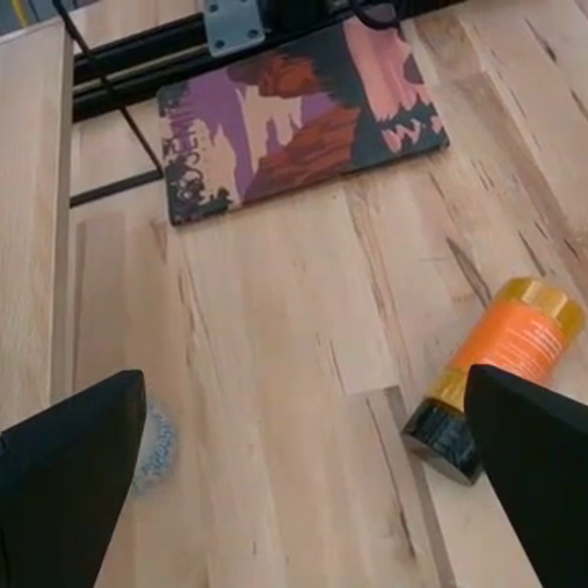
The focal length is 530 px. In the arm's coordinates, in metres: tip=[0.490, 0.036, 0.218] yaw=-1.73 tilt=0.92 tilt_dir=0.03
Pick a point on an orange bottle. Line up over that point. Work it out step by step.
Orange bottle: pixel (531, 324)
Where the gripper would land: (382, 532)
Error right in the image ≈ 0.090 m
Error up in the image ≈ 0.090 m
Image right, in the arm's axes = (cos(yaw), sin(yaw)) = (cos(-1.73), sin(-1.73)) = (-0.159, -0.987)
Image up, in the arm's axes = (-sin(yaw), cos(yaw)) = (0.987, -0.159)
Move = error right × image right + error up × image up = 0.090 × (-0.159, -0.987) + 0.090 × (0.987, -0.159) = (0.075, -0.103) m
Target = tip + move = (0.490, 0.036) + (0.075, -0.103) = (0.565, -0.067) m
Distance to move = √(0.075² + (-0.103)²) = 0.127 m
Lined up before moving (within 0.02 m)? 0.127 ≥ 0.02, so no
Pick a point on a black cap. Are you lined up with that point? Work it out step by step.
Black cap: pixel (441, 441)
Where the gripper would land: (382, 532)
Error right in the image ≈ 0.036 m
Error up in the image ≈ 0.035 m
Image right, in the arm's axes = (cos(yaw), sin(yaw)) = (cos(-1.73), sin(-1.73)) = (-0.159, -0.987)
Image up, in the arm's axes = (-sin(yaw), cos(yaw)) = (0.987, -0.159)
Move = error right × image right + error up × image up = 0.036 × (-0.159, -0.987) + 0.035 × (0.987, -0.159) = (0.029, -0.041) m
Target = tip + move = (0.490, 0.036) + (0.029, -0.041) = (0.519, -0.005) m
Distance to move = √(0.029² + (-0.041)²) = 0.050 m
Lined up (within 0.02 m)? 0.050 ≥ 0.02, so no
